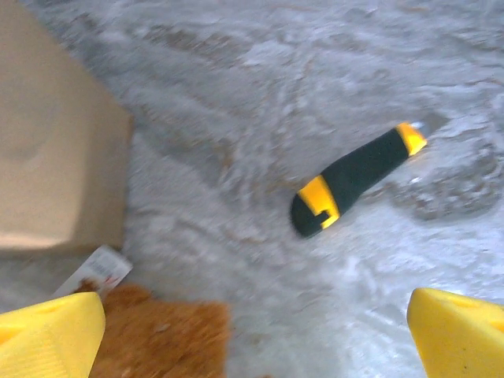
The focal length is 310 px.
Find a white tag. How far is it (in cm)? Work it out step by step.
Position in the image: (105, 268)
Opposite edges: (79, 267), (105, 293)
Apparent size = √((105 − 79)² + (293 − 267)²) = 37 px
Actual size ≈ 2.9 cm
Depth = focal length × actual size ÷ apparent size = 310 × 2.9 ÷ 37 = 24.3 cm
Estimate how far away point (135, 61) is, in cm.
33.6
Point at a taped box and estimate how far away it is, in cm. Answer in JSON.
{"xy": [65, 131], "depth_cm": 20.3}
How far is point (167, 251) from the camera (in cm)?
27.2
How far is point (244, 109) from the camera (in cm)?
30.9
